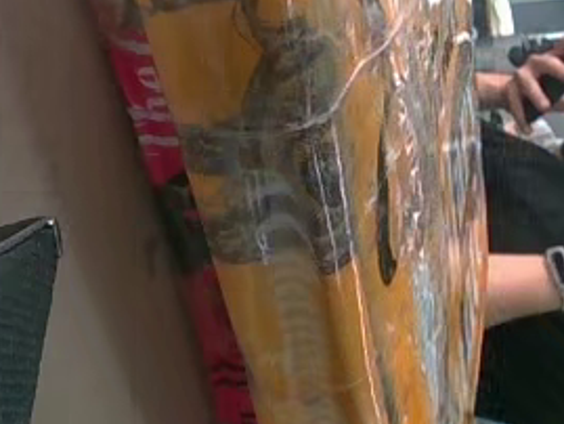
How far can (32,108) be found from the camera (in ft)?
0.433

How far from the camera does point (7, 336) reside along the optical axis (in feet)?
0.276

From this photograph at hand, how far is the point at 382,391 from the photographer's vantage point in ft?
0.449

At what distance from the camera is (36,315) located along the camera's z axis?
9.2cm

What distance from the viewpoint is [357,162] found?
12.1 centimetres

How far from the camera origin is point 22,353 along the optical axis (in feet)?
0.290

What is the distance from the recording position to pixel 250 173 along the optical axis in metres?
0.108

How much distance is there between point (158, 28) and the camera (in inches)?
3.97
